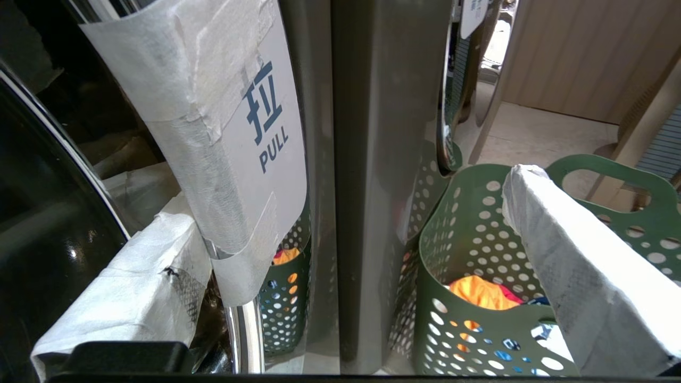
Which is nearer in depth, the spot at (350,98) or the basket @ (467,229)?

the spot at (350,98)

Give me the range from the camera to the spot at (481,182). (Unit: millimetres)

roughly 520 millimetres

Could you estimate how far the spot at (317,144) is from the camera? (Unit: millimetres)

roughly 231 millimetres

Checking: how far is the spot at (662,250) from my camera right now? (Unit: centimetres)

roughly 44.4 centimetres

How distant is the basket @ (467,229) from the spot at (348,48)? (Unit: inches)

roughly 17.6 inches

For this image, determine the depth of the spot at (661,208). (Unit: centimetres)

roughly 42.1 centimetres

